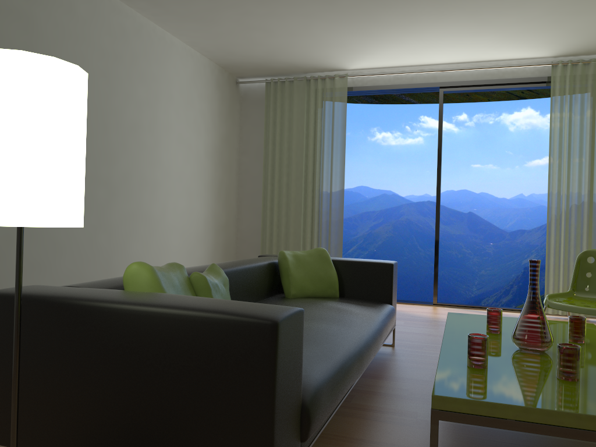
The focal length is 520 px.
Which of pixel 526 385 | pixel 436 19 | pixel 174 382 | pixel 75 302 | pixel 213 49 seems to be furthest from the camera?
pixel 213 49

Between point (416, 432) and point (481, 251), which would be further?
point (481, 251)

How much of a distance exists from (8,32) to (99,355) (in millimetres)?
2599

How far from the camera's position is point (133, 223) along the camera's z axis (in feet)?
14.6

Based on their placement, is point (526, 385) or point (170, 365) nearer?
point (170, 365)

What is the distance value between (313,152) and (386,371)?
343cm

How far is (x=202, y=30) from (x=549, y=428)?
4.37m

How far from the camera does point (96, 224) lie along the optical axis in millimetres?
3995

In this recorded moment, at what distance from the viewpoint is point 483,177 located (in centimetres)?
1142

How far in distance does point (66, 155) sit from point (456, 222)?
36.5ft

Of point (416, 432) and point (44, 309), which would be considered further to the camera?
point (416, 432)

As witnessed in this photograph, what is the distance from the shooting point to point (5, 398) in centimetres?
161

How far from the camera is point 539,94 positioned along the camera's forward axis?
11.0 metres

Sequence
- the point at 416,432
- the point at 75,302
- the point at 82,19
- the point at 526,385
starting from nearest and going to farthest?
1. the point at 75,302
2. the point at 526,385
3. the point at 416,432
4. the point at 82,19

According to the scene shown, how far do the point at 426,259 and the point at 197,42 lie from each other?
813 centimetres

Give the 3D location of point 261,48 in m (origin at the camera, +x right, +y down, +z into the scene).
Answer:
(-0.37, -1.78, 5.22)

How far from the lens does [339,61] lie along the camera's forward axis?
18.3ft

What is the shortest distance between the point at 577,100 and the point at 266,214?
3.52 m

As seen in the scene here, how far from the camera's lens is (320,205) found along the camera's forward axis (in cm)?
601

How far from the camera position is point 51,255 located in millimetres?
3571

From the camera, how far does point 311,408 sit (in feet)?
5.24

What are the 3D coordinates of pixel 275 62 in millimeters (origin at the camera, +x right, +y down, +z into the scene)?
(-253, -1773, 5686)

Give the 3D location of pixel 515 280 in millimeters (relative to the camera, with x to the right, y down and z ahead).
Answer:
(4702, 1224, 11134)
